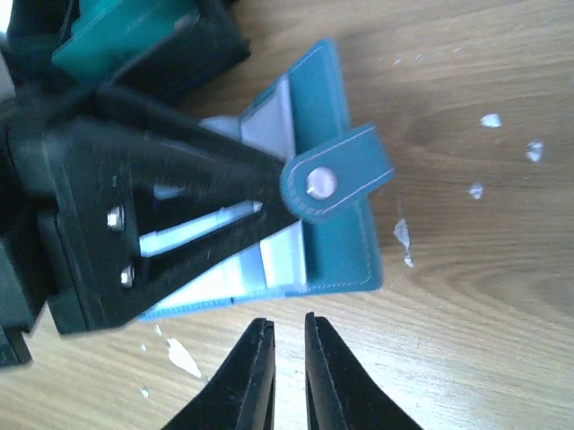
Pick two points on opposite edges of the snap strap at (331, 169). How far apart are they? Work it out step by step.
True size ≈ 1.9 cm
Edges: (319, 144), (349, 205)
Apparent size = √((349 - 319)² + (205 - 144)²) = 68 px
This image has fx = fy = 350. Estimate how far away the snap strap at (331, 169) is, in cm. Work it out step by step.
Depth = focal length · true size / apparent size = 350 · 1.9 / 68 = 9.8 cm
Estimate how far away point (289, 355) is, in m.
0.18
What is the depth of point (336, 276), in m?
0.14
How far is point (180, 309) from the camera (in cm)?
19.4
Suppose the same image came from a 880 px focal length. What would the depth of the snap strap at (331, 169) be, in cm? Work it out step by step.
Depth = focal length · true size / apparent size = 880 · 1.9 / 68 = 24.6 cm
